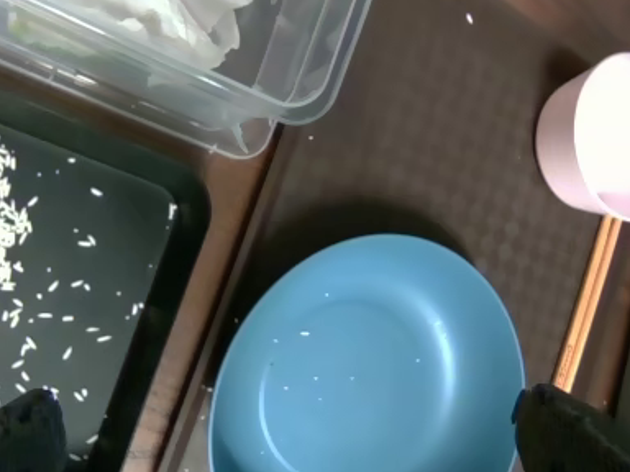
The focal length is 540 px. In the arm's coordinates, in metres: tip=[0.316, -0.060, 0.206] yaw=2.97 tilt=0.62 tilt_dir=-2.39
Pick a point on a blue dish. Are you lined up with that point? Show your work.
Blue dish: at (371, 376)
Where the gripper would land if lowered straight down: (130, 297)
Error right in the picture ≈ 0.148 m
Error up in the picture ≈ -0.053 m
Picture right, in the arm's axes = (cos(yaw), sin(yaw)) = (cos(2.97), sin(2.97)) = (-0.985, 0.171)
Picture up, in the arm's axes = (-sin(yaw), cos(yaw)) = (-0.171, -0.985)
Move = error right * picture right + error up * picture up = 0.148 * (-0.985, 0.171) + (-0.053) * (-0.171, -0.985) = (-0.137, 0.078) m
Target = tip + move = (0.316, -0.060) + (-0.137, 0.078) = (0.179, 0.018) m
Distance to move = sqrt((-0.137)^2 + 0.078^2) = 0.158 m
Lined up (within 0.02 m)? 0.158 >= 0.02, so no
